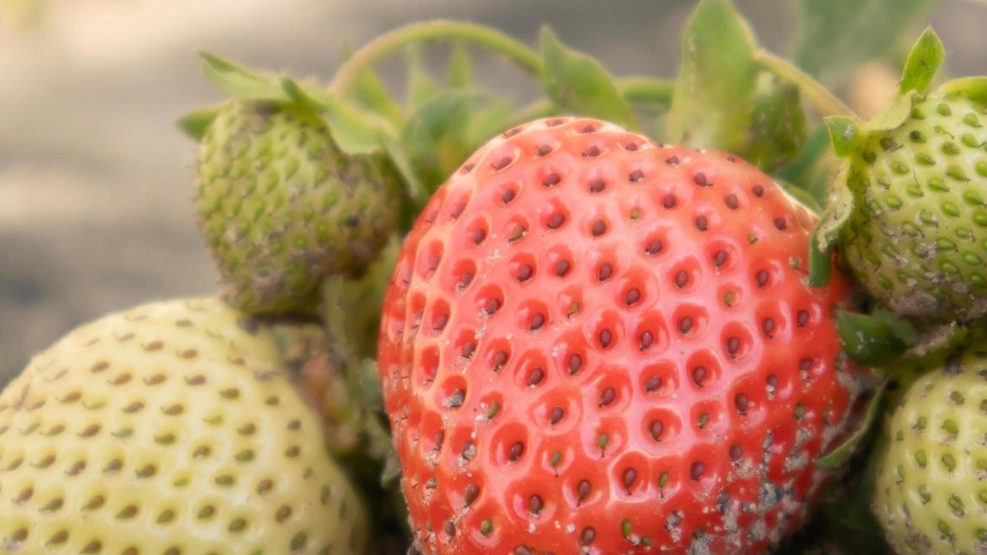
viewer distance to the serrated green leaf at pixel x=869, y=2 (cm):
15.2
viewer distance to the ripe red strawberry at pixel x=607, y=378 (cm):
11.7
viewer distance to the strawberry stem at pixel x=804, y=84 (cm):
12.9
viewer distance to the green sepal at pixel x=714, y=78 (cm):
13.3
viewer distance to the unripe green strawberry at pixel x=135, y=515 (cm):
12.6
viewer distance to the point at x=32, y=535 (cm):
12.6
